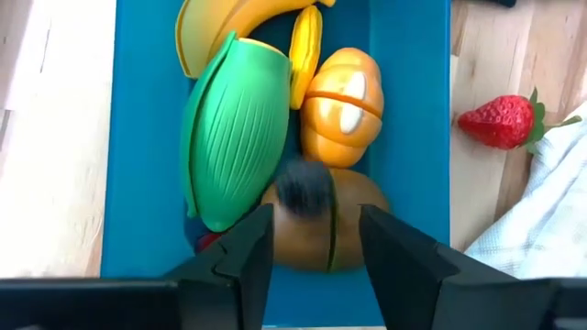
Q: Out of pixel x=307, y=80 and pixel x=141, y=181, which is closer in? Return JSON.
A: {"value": "pixel x=141, y=181"}
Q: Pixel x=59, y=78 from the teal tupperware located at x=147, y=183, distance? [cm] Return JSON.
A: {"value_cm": 10.2}
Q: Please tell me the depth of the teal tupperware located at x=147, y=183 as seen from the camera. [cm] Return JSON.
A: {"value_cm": 12.1}
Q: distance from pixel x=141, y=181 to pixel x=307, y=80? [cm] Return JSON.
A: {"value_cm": 9.3}
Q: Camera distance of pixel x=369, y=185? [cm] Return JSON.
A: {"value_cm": 14.5}
